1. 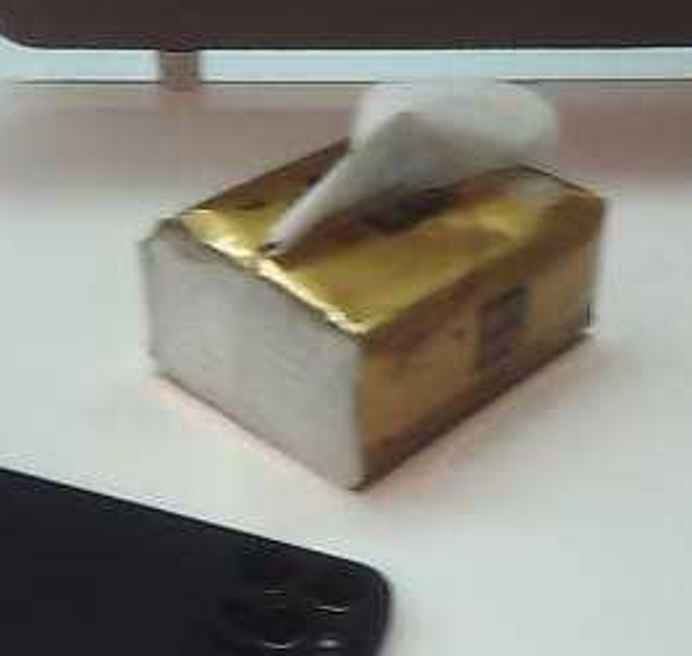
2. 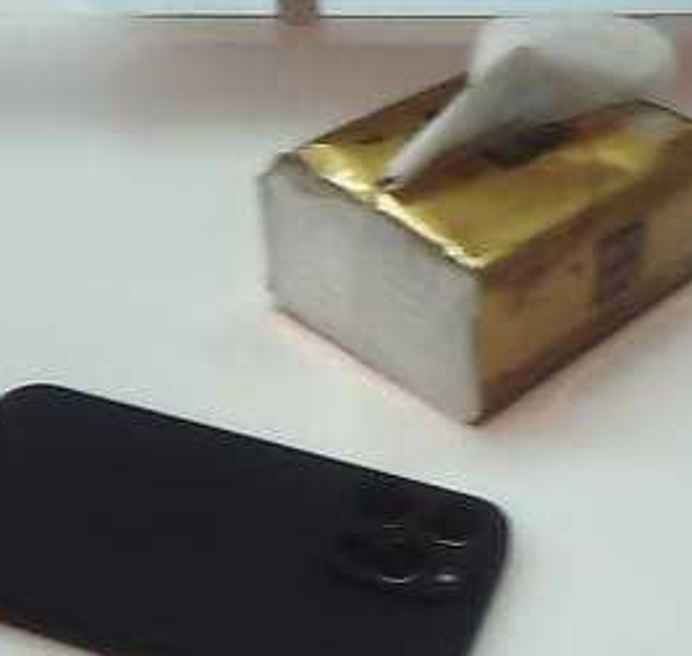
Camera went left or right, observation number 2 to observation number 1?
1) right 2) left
1
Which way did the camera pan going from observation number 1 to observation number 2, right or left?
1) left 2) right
1
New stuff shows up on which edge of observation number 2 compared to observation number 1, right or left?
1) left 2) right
1
